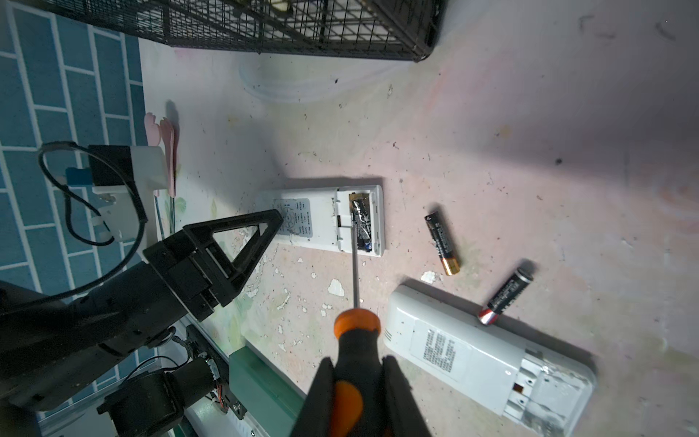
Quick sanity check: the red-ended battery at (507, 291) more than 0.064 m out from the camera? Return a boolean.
True

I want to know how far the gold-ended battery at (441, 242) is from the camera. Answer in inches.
It's 6.8 in away.

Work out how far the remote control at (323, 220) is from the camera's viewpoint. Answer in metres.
0.233 m from the camera.

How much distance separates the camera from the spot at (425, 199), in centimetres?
I'd estimate 18.4 cm.

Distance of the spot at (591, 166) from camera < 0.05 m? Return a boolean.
False

